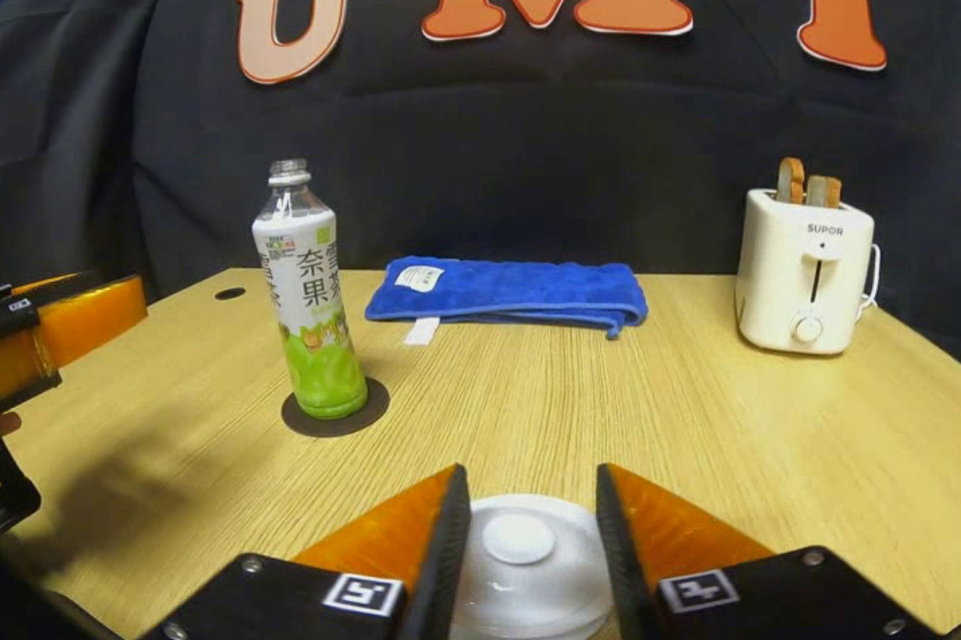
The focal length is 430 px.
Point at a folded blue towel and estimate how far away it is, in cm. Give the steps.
Pixel: (508, 289)
Edges: (375, 293), (646, 302)
Apparent size = sqrt((646 - 375)**2 + (302 - 293)**2) = 271 px
Actual size ~ 34.2 cm
Depth = focal length * actual size / apparent size = 430 * 34.2 / 271 = 54.3 cm
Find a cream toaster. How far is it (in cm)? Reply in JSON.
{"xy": [805, 266], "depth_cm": 34.4}
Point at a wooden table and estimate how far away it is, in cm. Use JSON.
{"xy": [683, 419], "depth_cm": 29.5}
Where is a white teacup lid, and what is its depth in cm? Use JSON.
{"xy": [522, 581], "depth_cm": 10.2}
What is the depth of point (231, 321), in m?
0.492
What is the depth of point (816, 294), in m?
0.345
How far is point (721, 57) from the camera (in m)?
0.472
